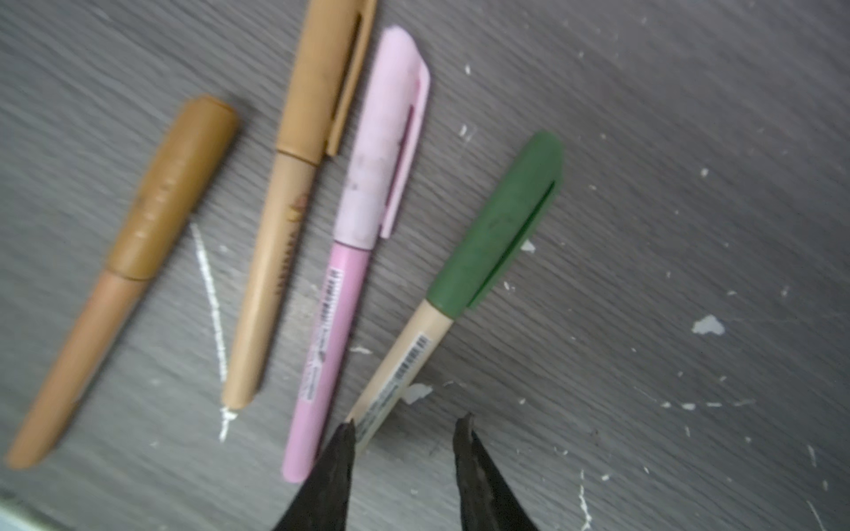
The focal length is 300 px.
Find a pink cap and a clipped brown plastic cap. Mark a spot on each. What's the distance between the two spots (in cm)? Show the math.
Pink cap: at (396, 93), depth ≈ 8.5 cm
Clipped brown plastic cap: at (196, 142), depth ≈ 8.7 cm
Offset in the image plane ≈ 6.0 cm
Depth offset = 8.7 - 8.5 = 0.2 cm
Total distance = √(offset in the image plane² + depth offset²) = √(6.0² + 0.2²) = 6.0 cm
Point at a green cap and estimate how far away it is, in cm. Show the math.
Position in the image: (527, 190)
Edge pixels: (444, 314), (559, 142)
Size in the image = √((559 - 444)² + (314 - 142)²) = 207 px
Real size ≈ 6.2 cm
Distance = focal length · real size / size in the image = 300 · 6.2 / 207 = 9.0 cm
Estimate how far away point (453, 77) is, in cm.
9.5
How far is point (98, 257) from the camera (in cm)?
10.2
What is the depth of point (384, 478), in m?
0.112
